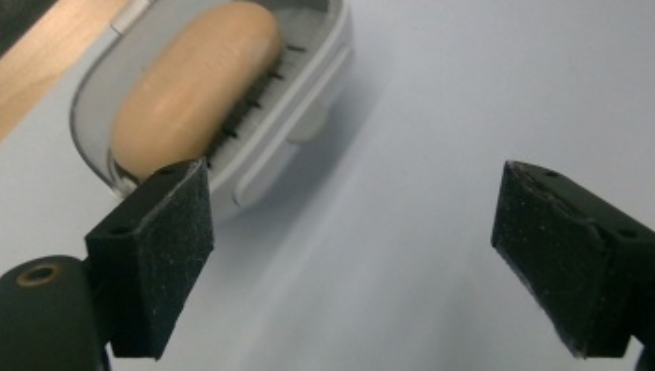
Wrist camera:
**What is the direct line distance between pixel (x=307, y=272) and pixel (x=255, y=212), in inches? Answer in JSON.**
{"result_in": 1.6}

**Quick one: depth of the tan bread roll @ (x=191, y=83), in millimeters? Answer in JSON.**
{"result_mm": 158}

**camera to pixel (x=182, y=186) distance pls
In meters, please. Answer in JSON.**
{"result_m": 0.093}

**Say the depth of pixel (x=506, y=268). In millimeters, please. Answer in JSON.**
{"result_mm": 191}

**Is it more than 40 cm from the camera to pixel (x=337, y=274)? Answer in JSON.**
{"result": false}

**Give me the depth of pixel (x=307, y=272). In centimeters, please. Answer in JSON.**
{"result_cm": 19.4}

